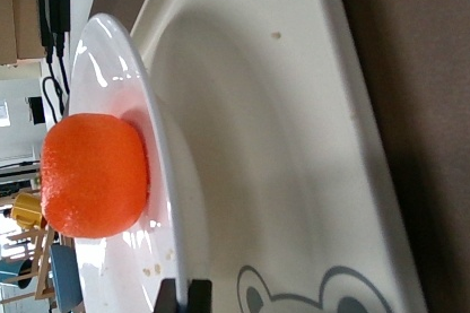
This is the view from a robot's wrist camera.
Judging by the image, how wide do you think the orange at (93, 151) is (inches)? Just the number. 2.1
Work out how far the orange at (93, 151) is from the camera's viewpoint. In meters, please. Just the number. 0.211
